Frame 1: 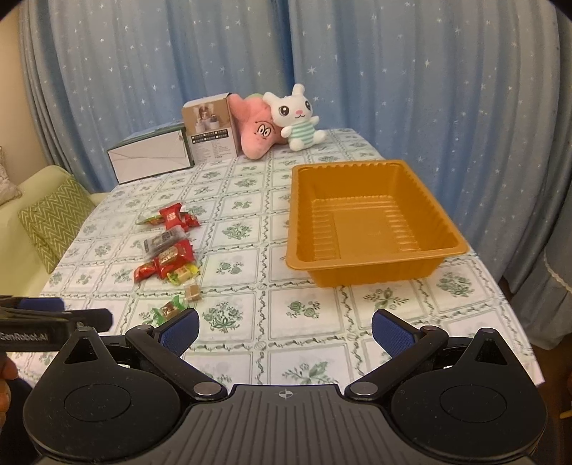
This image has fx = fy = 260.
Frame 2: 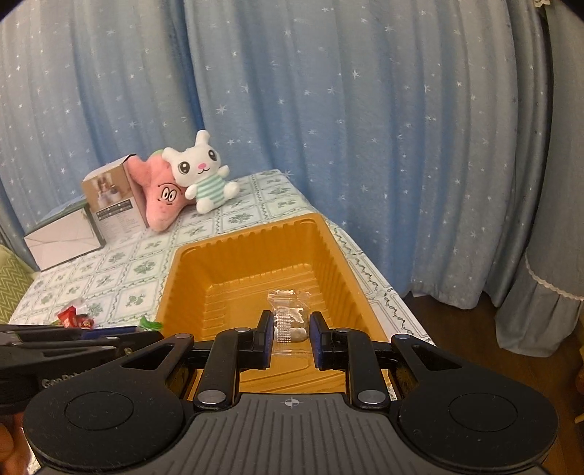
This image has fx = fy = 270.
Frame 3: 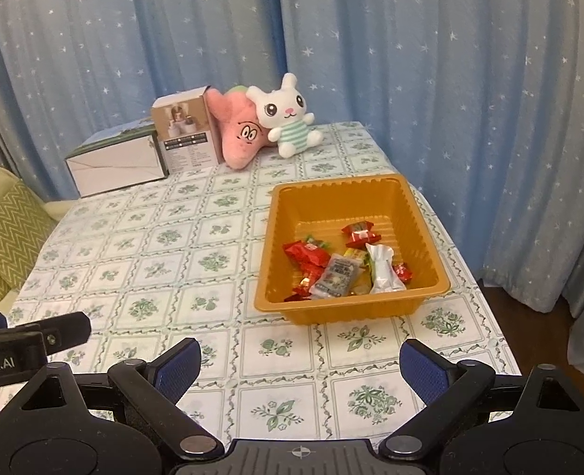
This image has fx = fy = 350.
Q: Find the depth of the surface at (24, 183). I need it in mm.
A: 1259 mm
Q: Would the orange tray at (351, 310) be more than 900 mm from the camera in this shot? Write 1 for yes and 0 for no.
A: 0
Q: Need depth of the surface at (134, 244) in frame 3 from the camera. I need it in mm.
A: 617 mm
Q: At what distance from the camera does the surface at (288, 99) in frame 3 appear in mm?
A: 747 mm
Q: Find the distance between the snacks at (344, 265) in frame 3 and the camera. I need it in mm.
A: 452 mm
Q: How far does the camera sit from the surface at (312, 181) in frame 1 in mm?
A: 477 mm
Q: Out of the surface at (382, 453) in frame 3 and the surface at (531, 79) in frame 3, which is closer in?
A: The surface at (382, 453) in frame 3
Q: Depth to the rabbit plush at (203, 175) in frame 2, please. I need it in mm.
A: 571 mm
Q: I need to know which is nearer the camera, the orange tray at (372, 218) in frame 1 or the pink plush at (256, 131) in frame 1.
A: The orange tray
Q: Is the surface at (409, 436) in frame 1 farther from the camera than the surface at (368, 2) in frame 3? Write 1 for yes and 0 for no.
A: 0
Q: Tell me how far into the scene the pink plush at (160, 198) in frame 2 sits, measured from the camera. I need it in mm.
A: 583 mm
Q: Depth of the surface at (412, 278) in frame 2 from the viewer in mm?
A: 1155 mm
